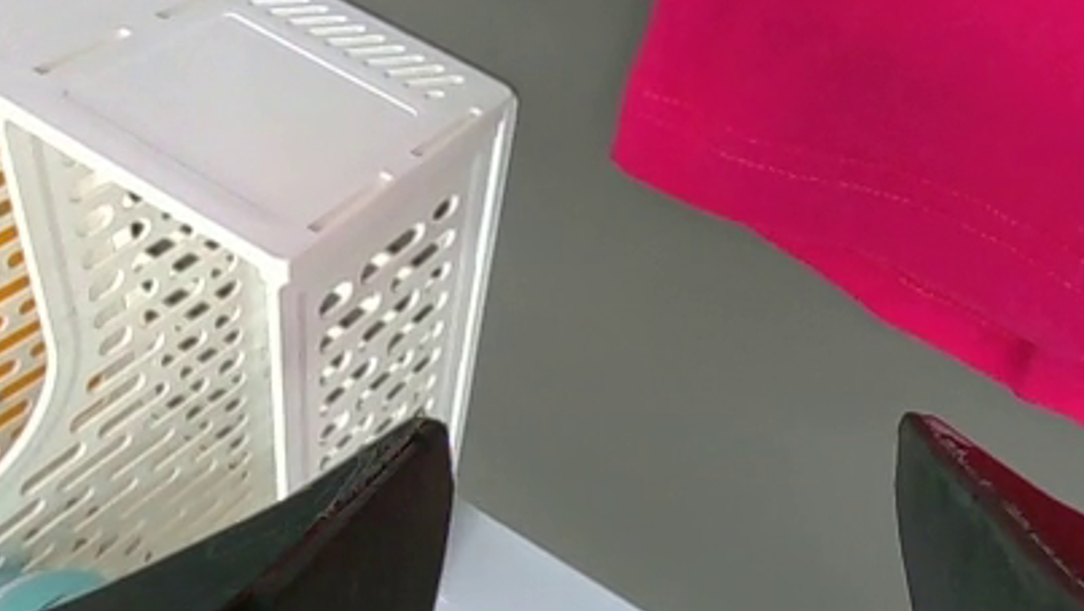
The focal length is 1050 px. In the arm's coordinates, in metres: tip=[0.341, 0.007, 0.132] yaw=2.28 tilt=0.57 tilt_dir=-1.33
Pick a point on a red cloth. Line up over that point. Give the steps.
Red cloth: pixel (1082, 17)
Where the gripper would land: (918, 148)
Offset right in the picture ~ 0.026 m
Offset up in the picture ~ 0.032 m
Picture right, in the arm's axes = (cos(yaw), sin(yaw)) = (cos(2.28), sin(2.28)) = (-0.651, 0.759)
Picture up, in the arm's axes = (-sin(yaw), cos(yaw)) = (-0.759, -0.651)
Move = offset right * picture right + offset up * picture up = 0.026 * (-0.651, 0.759) + 0.032 * (-0.759, -0.651) = (-0.041, -0.001) m
Target = tip + move = (0.341, 0.007) + (-0.041, -0.001) = (0.300, 0.006) m
Length of the move = sqrt((-0.041)**2 + (-0.001)**2) = 0.041 m
Lined up before moving (within 0.02 m)? 0.041 >= 0.02, so no
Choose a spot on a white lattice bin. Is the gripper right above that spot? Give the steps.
White lattice bin: pixel (71, 119)
Where the gripper would land: (918, 148)
Offset right in the picture ~ -0.166 m
Offset up in the picture ~ 0.003 m
Picture right, in the arm's axes = (cos(yaw), sin(yaw)) = (cos(2.28), sin(2.28)) = (-0.651, 0.759)
Picture up, in the arm's axes = (-sin(yaw), cos(yaw)) = (-0.759, -0.651)
Move = offset right * picture right + offset up * picture up = -0.166 * (-0.651, 0.759) + 0.003 * (-0.759, -0.651) = (0.106, -0.128) m
Target = tip + move = (0.341, 0.007) + (0.106, -0.128) = (0.447, -0.121) m
Length of the move = sqrt(0.106**2 + (-0.128)**2) = 0.166 m
Lined up (within 0.02 m)? 0.166 >= 0.02, so no
